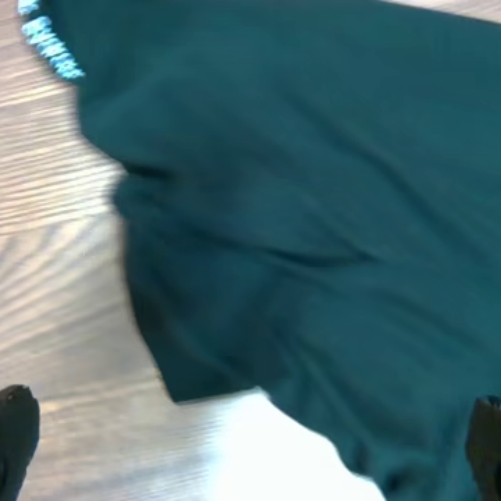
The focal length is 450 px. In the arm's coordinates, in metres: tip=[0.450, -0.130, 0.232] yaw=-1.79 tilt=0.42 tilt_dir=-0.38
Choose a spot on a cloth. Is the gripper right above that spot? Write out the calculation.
Cloth: at (407, 199)
Spot straight below the gripper: (228, 284)
Gap right in the image ≈ 0.132 m
Gap up in the image ≈ 0.064 m
Image right, in the arm's axes = (cos(yaw), sin(yaw)) = (cos(-1.79), sin(-1.79)) = (-0.217, -0.976)
Image up, in the arm's axes = (-sin(yaw), cos(yaw)) = (0.976, -0.217)
Move = gap right × image right + gap up × image up = 0.132 × (-0.217, -0.976) + 0.064 × (0.976, -0.217) = (0.034, -0.143) m
Goal = tip + move = (0.450, -0.130) + (0.034, -0.143) = (0.484, -0.273) m
Distance to move = √(0.034² + (-0.143)²) = 0.147 m
Lined up (within 0.02 m)? 0.147 ≥ 0.02, so no
